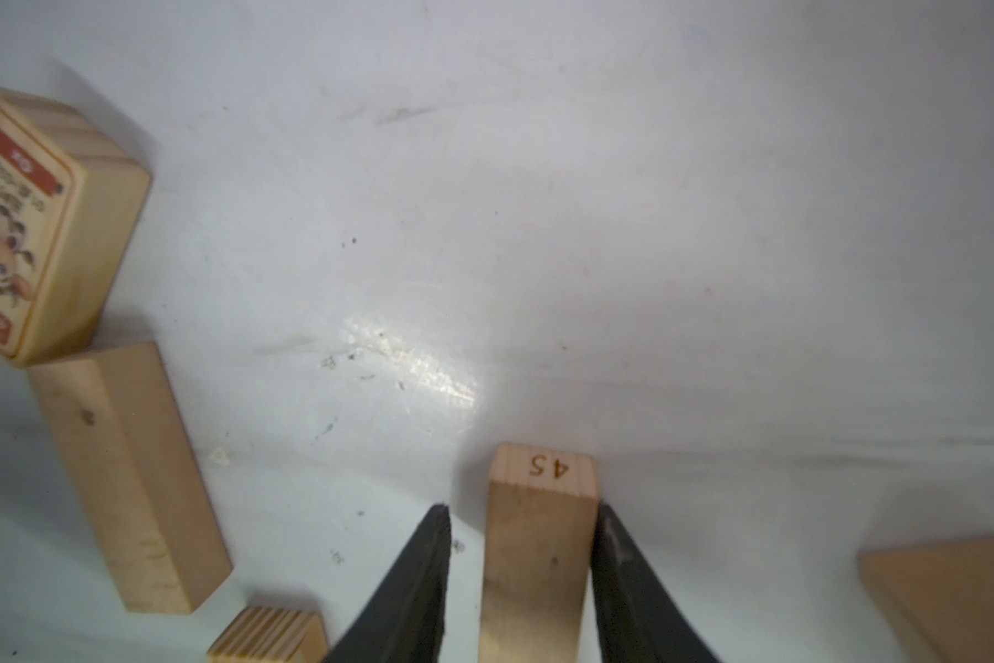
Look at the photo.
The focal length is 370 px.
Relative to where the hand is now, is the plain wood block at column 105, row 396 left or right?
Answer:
left
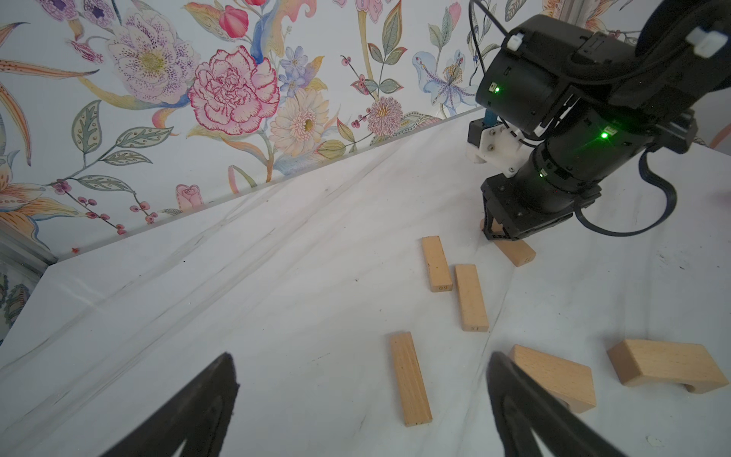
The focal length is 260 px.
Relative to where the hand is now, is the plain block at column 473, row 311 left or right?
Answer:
right
